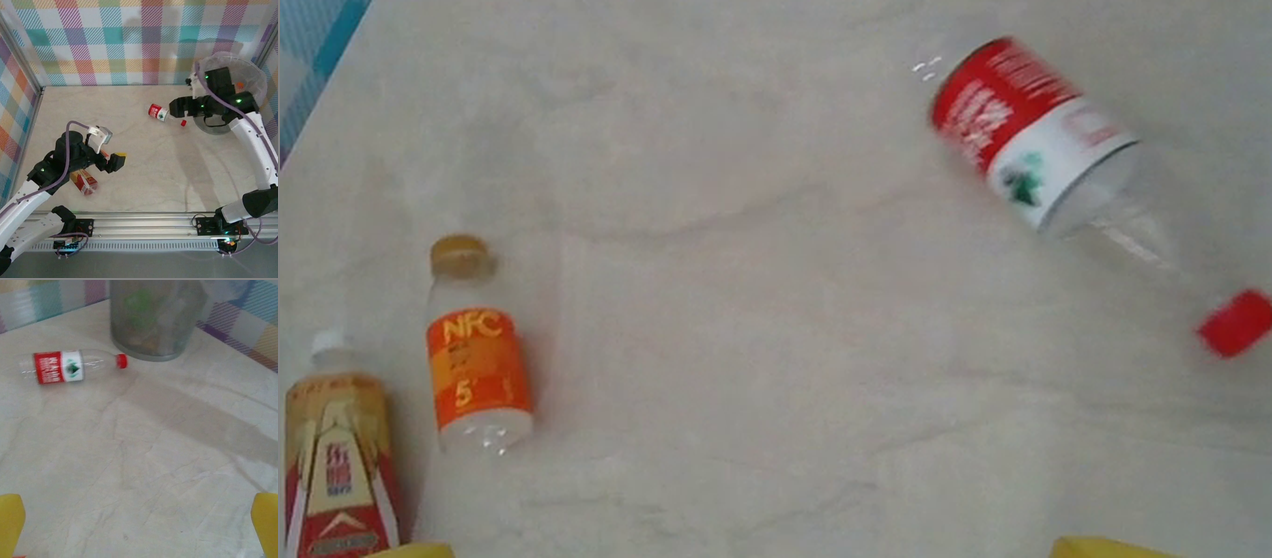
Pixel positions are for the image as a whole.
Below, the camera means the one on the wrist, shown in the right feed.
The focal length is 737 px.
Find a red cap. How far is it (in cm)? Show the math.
Location: (1239, 324)
Edge pixels: (1226, 305), (1254, 342)
Apparent size = sqrt((1254 - 1226)**2 + (342 - 305)**2) = 46 px
Physical size ~ 1.9 cm
Distance = focal length * physical size / apparent size = 737 * 1.9 / 46 = 30.4 cm
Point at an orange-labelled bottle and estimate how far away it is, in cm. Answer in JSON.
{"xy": [477, 367], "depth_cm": 46.0}
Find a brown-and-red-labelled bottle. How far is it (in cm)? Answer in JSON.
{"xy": [337, 467], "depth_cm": 47.6}
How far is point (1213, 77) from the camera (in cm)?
39.4
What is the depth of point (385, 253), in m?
0.60
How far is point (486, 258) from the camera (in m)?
0.54
